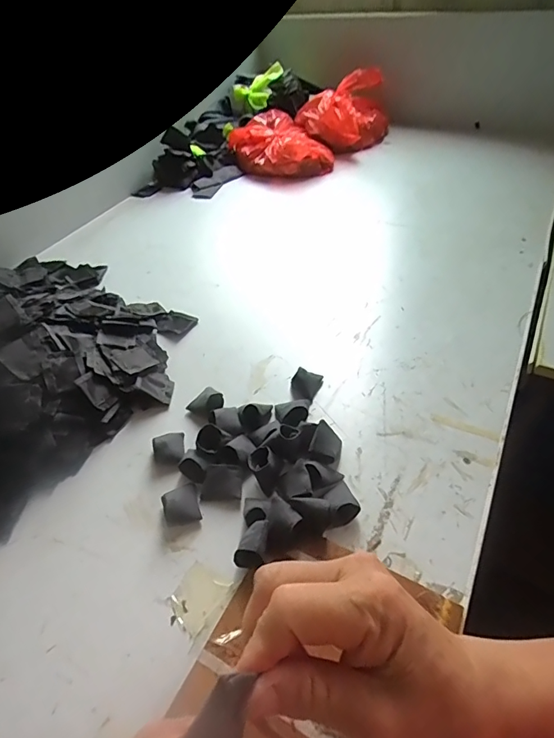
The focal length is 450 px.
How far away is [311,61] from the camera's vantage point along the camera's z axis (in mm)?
1290

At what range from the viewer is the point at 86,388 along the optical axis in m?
0.53

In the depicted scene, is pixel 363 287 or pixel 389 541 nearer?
pixel 389 541

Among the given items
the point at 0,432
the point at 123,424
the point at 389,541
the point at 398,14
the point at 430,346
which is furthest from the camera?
the point at 398,14

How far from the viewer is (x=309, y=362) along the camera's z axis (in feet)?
2.00

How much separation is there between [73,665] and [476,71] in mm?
1324

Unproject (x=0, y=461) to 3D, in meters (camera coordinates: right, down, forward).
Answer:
(-0.294, 0.099, 0.475)

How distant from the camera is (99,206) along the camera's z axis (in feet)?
3.57

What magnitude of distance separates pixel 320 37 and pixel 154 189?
67.7cm

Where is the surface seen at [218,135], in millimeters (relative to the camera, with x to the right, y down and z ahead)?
(-144, -572, 1095)

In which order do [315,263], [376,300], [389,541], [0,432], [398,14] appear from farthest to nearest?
[398,14], [315,263], [376,300], [0,432], [389,541]

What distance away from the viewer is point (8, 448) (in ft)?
1.57

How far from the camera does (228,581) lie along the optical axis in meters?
0.41

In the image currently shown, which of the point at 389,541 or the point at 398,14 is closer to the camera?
the point at 389,541

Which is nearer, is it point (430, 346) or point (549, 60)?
point (430, 346)

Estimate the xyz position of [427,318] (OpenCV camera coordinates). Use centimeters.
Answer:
(22.1, -7.4, 65.3)

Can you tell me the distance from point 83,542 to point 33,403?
0.536 feet

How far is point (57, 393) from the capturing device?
518 mm

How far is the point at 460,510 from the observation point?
0.45 metres

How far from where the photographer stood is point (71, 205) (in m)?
1.07

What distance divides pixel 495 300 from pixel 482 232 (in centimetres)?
17.3

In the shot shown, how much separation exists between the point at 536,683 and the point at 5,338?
0.58 meters

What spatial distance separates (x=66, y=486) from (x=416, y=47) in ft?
4.53
